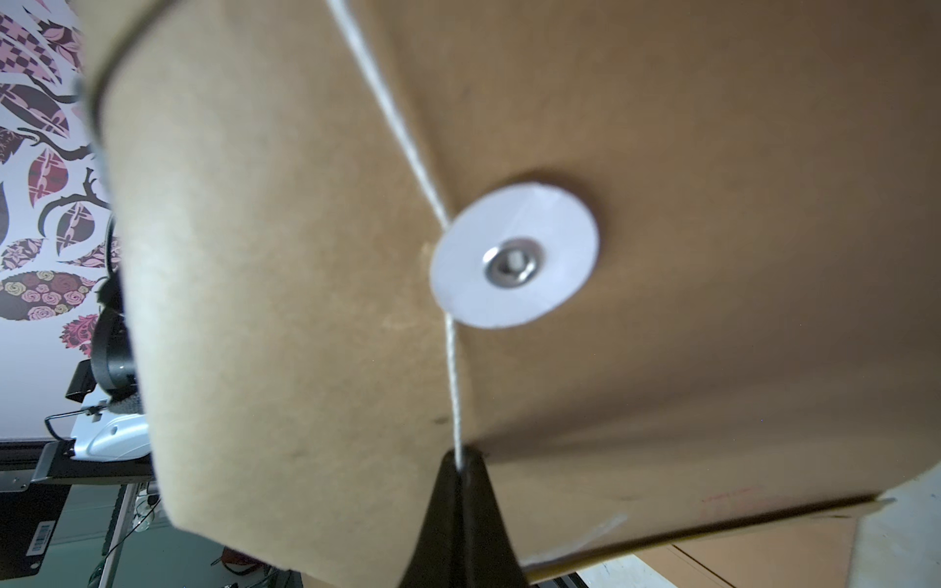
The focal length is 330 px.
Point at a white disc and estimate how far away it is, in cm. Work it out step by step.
Position in the image: (527, 213)
Edge pixels: (435, 297), (590, 214)
Size in pixels = √((590 − 435)² + (297 − 214)²) = 176 px
Physical size ≈ 2.8 cm
Distance = focal length × physical size ÷ size in pixels = 330 × 2.8 ÷ 176 = 5.2 cm
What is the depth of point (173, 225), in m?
0.049
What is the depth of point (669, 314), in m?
0.064
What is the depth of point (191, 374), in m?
0.065
